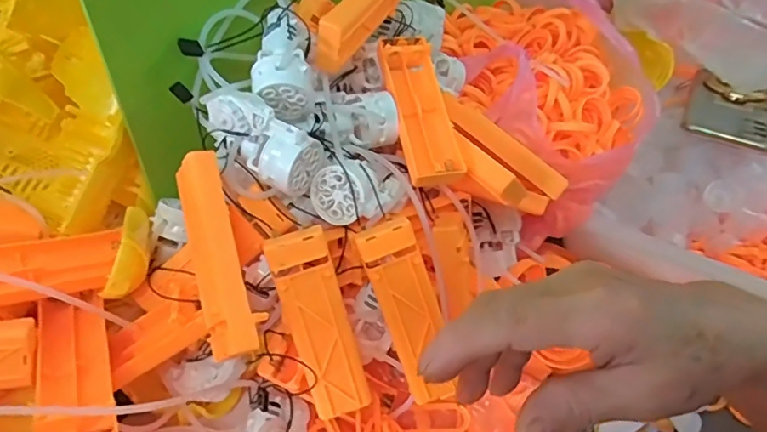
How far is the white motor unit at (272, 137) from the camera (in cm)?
29.0
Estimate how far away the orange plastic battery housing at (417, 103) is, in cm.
33.7
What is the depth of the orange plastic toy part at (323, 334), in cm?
28.3
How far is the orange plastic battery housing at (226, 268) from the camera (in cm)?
26.9
